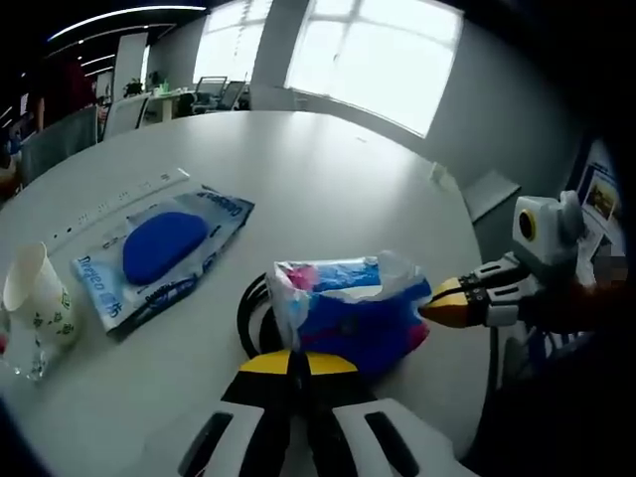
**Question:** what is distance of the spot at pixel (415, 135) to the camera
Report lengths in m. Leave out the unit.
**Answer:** 1.46

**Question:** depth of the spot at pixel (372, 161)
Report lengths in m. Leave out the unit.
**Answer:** 0.53

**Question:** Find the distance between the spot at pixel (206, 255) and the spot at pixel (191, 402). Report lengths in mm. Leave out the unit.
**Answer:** 142

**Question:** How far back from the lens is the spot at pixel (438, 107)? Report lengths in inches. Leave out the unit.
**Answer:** 47

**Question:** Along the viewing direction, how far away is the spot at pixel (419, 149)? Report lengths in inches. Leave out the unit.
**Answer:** 59

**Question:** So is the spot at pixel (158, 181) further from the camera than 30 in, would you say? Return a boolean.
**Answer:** False

